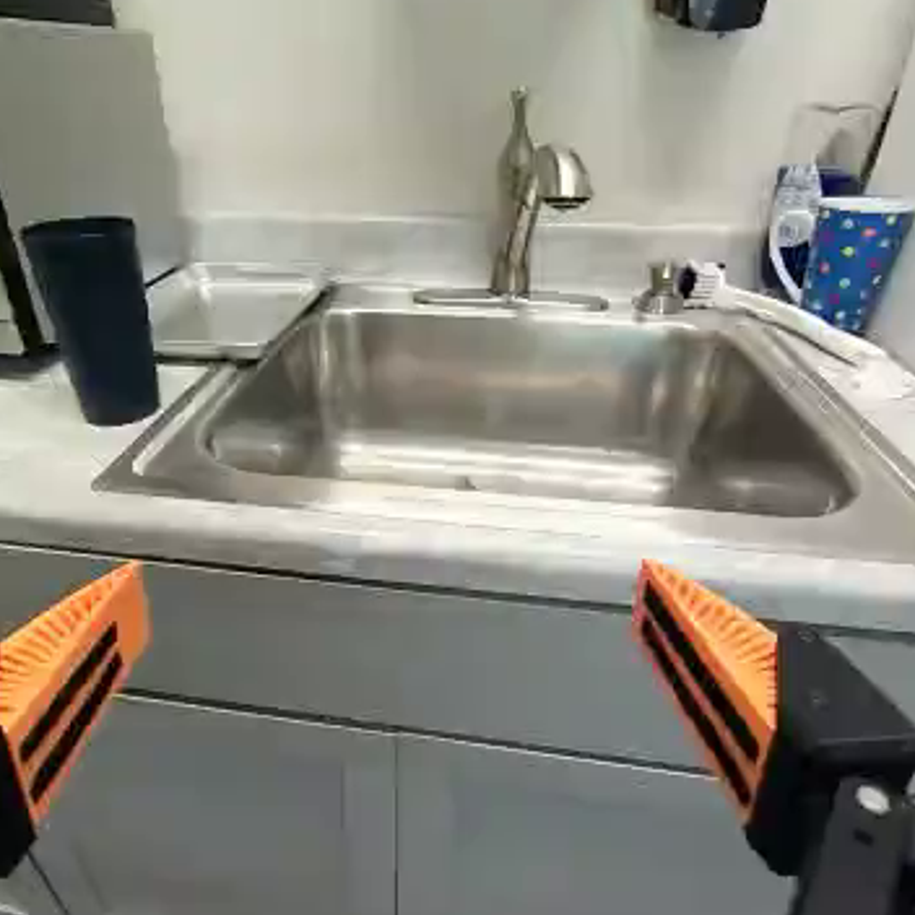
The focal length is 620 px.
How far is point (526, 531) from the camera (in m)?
0.428
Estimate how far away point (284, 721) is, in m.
0.553
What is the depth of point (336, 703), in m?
0.526
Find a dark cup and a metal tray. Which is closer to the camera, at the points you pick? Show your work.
Dark cup: at (87, 263), depth: about 48.9 cm
Metal tray: at (219, 310), depth: about 81.5 cm
Depths: 48.9 < 81.5
Closer: dark cup
